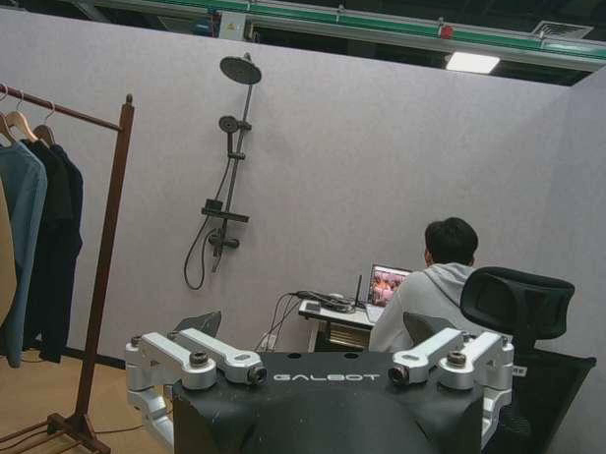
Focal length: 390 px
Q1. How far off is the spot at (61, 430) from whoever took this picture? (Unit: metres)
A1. around 1.657 m

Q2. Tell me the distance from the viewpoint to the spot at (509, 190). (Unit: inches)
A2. around 89.1 in

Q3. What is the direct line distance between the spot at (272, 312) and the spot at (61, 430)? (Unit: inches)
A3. around 47.5 in

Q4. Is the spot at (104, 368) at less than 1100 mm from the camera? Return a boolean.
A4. false

